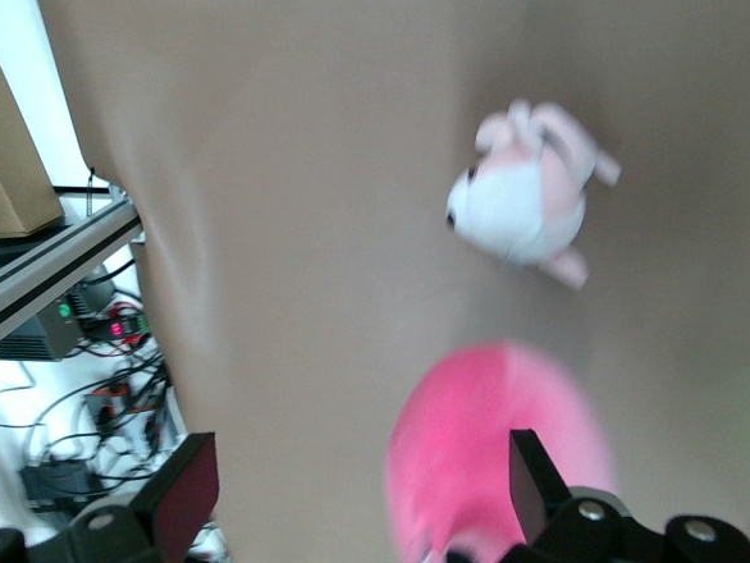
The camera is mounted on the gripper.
After spinning the image a full circle, would the small pale pink-and-white plush puppy at (527, 198) lie right or left of centre? Right.
Relative to the gripper, which way, right or left in the camera view, is the pink toy at (495, 449)'s sideways misalignment? Right.
Sweeping a ruler's edge bottom-to-top across the picture, which object does it meet first, the pink toy at (495, 449) or the small pale pink-and-white plush puppy at (527, 198)? The pink toy.
